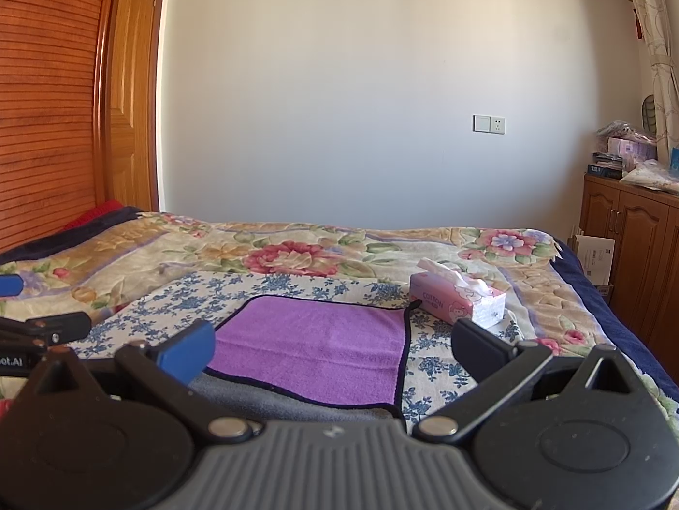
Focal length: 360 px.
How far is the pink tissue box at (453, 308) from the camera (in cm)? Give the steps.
Actual size ~ 6.3 cm
Edge pixels: (450, 323), (459, 285)
Size in the image = sqrt((459 - 450)**2 + (323 - 285)**2) = 39 px
Distance from the camera = focal length * actual size / size in the image = 360 * 6.3 / 39 = 58.2 cm
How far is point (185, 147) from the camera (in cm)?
203.8
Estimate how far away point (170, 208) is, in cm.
216.8
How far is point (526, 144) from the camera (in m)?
1.645
